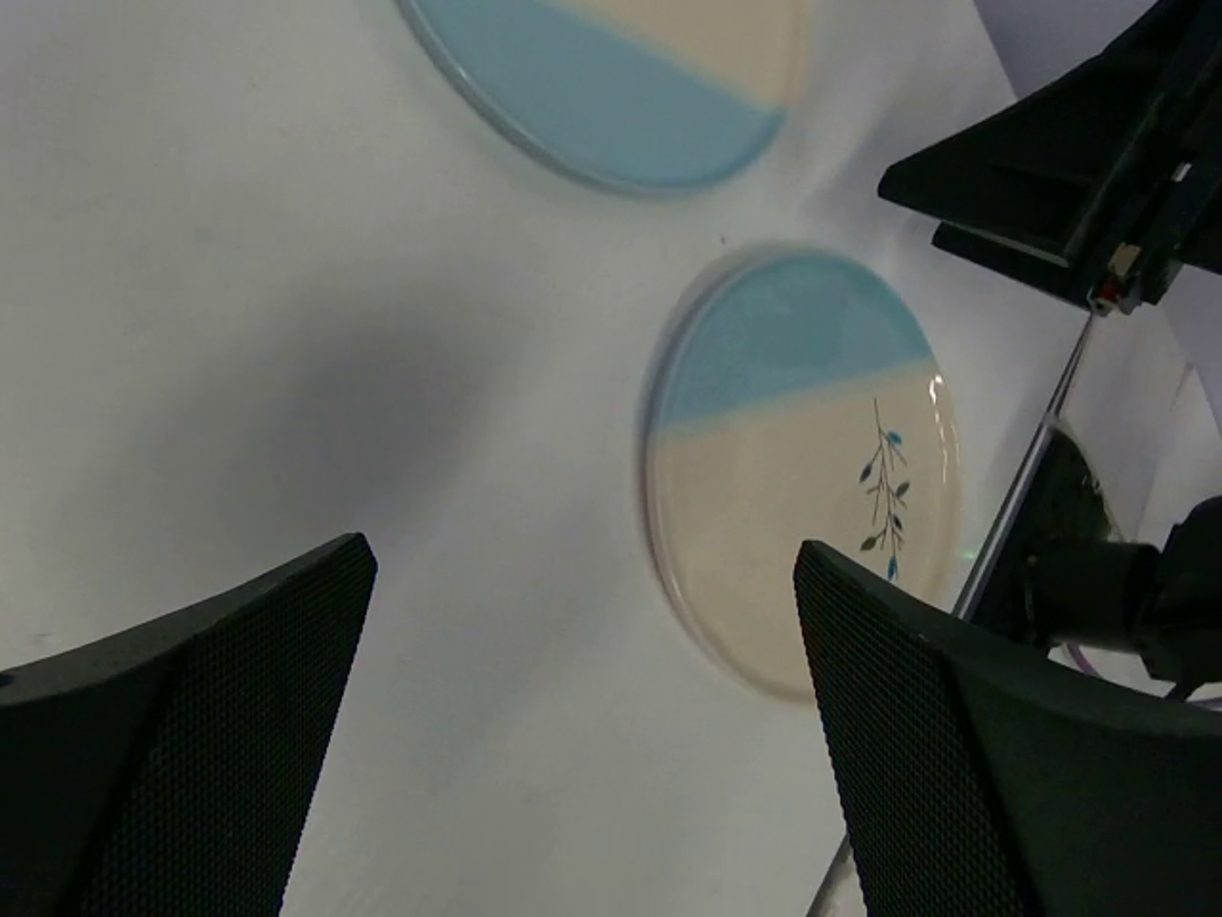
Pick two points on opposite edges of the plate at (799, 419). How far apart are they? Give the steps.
True span ≈ 20.3 cm
Opposite edges: (800, 251), (800, 698)
Apparent span = 698 - 251 = 447 px
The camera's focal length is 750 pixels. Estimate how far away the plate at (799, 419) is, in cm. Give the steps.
Depth = focal length × true span / apparent span = 750 × 20.3 / 447 = 34.1 cm
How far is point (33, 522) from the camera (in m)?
0.187
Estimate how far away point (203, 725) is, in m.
0.090
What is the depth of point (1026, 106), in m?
0.253
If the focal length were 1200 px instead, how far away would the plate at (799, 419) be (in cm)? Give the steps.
Depth = focal length × true span / apparent span = 1200 × 20.3 / 447 = 54.5 cm
